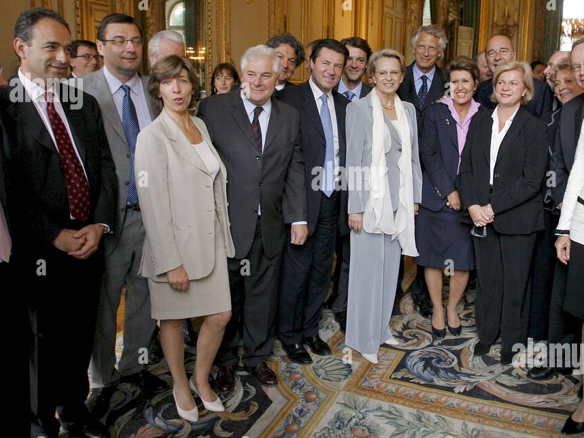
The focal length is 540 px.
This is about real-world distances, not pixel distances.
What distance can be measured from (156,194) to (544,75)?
9.99 feet

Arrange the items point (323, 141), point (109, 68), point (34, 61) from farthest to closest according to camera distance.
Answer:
point (323, 141) → point (109, 68) → point (34, 61)

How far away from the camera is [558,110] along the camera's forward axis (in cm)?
335

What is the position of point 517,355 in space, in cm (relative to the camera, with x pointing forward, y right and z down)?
(329, 142, 86)

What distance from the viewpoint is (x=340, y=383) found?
3.09m

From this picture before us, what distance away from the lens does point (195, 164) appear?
2.57 m

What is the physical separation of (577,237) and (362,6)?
21.8ft

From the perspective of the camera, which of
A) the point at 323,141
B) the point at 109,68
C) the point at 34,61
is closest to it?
the point at 34,61

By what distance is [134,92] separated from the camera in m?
2.94

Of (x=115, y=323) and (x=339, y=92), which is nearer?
(x=115, y=323)

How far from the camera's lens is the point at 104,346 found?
2995 millimetres

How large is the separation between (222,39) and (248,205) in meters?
3.12

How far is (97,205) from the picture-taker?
262 centimetres

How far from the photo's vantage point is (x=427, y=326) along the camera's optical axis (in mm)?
3830

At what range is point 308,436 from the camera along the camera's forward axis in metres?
2.60

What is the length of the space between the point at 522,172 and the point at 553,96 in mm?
1069

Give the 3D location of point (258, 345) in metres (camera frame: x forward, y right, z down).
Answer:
(3.22, -0.19, 0.74)

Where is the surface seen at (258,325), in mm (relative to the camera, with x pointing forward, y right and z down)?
(3189, -188, 619)

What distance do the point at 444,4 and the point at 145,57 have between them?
9321 millimetres

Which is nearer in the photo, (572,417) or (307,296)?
(572,417)

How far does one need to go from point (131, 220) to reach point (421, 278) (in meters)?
2.29

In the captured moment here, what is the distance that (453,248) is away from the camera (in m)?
3.53
